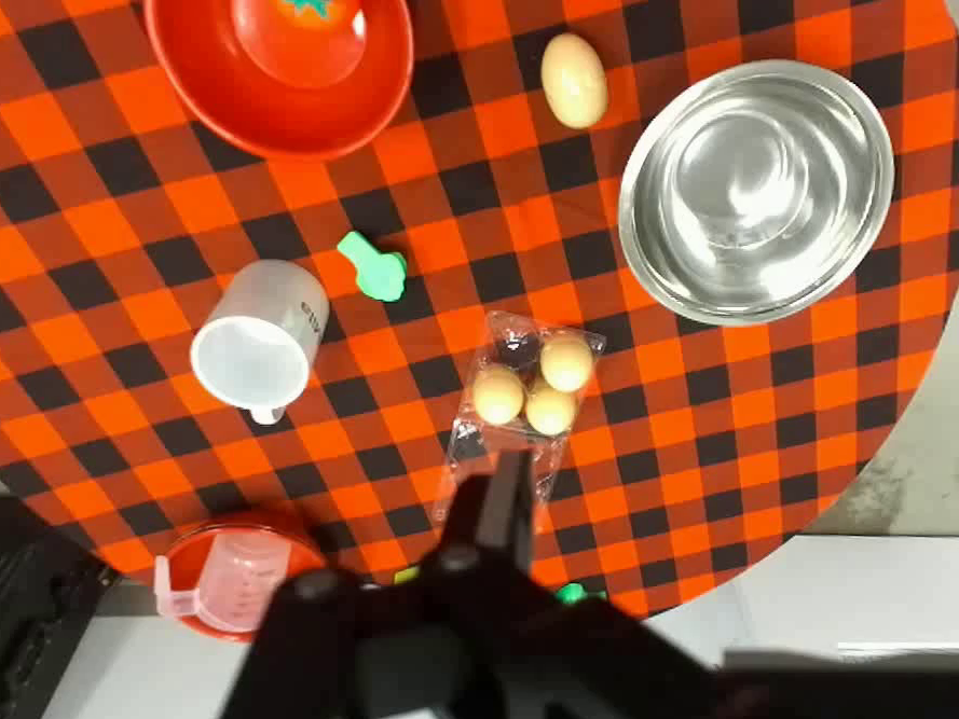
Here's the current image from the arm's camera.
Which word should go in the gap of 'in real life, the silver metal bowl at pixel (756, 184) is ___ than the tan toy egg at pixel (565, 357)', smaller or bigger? bigger
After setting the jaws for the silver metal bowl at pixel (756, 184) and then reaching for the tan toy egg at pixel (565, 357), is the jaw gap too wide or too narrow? too wide
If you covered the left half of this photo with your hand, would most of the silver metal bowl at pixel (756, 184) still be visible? yes
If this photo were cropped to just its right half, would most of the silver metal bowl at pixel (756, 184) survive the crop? yes
